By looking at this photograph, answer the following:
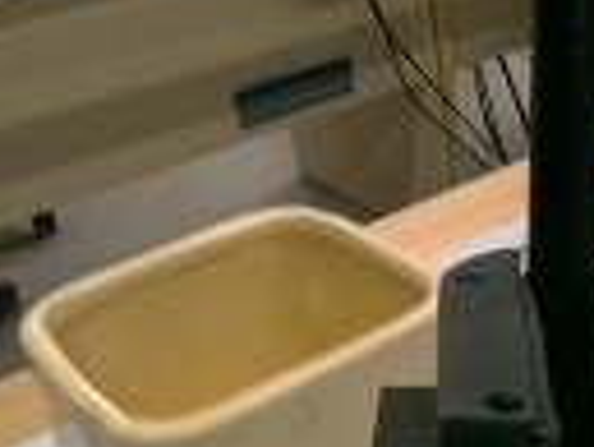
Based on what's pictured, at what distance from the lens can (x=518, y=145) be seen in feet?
6.39

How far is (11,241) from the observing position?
90.01 inches

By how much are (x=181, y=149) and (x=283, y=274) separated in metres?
1.34

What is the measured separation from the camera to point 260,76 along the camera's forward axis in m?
1.60

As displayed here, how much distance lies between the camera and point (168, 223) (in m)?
2.26

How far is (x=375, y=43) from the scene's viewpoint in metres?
1.69

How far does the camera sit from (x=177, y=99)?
5.096 feet

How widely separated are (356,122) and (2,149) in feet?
2.40

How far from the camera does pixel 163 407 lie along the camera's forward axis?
10.32 inches

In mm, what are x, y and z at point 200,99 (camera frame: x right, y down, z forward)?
(-138, -187, 1573)

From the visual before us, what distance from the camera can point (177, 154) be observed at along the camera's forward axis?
1.59m

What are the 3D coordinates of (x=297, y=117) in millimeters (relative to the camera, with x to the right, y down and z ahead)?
(7, -172, 1671)

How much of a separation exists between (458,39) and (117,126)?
0.62 m

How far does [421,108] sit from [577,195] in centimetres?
171.0

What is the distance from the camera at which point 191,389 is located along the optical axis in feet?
0.87

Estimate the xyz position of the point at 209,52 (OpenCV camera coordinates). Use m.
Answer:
(-0.123, -0.253, 1.549)

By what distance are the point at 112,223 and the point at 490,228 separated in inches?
73.10
